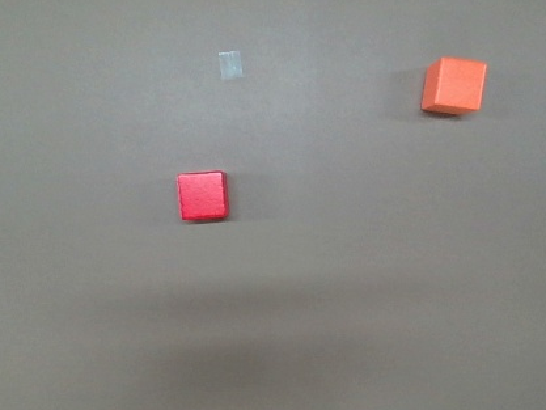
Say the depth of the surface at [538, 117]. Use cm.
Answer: 59.5
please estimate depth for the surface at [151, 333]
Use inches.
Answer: 23.5
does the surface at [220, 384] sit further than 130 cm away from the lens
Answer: no
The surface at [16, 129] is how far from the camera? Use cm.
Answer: 57.9
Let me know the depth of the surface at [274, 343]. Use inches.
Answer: 23.7
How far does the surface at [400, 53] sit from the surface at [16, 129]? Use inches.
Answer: 17.5
